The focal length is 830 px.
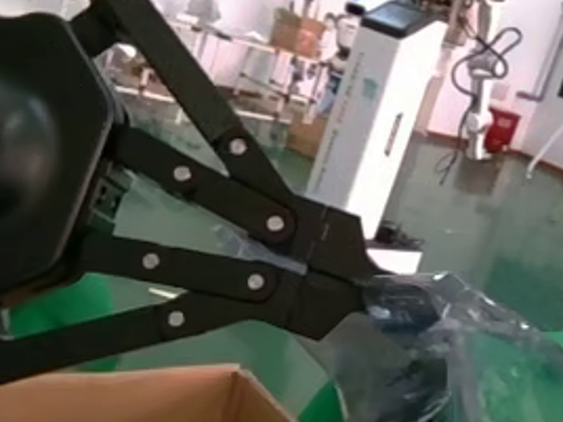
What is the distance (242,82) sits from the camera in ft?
22.011

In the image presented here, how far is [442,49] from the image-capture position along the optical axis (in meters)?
3.300

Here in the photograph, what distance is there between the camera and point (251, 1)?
705.0cm

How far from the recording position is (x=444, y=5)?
3261mm

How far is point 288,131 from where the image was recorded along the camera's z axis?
20.702 feet

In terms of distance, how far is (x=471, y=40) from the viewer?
3.249 meters

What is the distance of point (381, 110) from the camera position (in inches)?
123.48

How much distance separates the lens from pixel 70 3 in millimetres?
5778

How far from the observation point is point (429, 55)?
10.631ft
